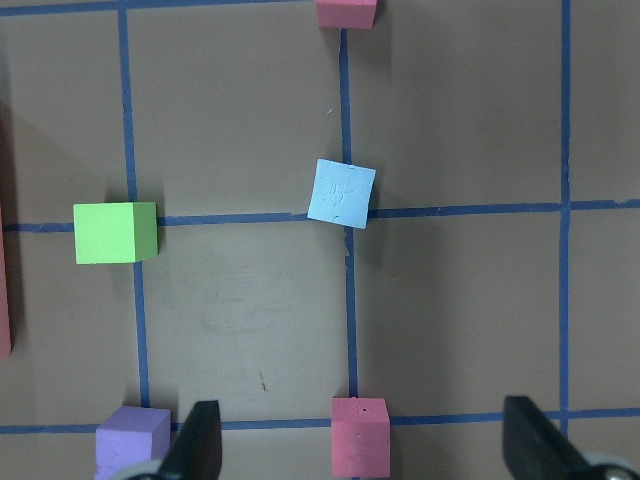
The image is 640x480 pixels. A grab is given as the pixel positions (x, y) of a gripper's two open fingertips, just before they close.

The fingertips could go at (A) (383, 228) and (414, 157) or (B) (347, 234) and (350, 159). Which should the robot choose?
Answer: B

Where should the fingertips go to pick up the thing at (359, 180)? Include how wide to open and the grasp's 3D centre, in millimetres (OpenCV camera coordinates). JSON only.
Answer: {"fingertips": [[304, 187], [377, 201]], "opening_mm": 78, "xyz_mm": [17, -47, 489]}

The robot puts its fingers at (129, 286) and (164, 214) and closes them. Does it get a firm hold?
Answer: No

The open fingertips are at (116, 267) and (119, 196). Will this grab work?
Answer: Yes

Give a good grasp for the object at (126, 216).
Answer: [[110, 272], [125, 191]]

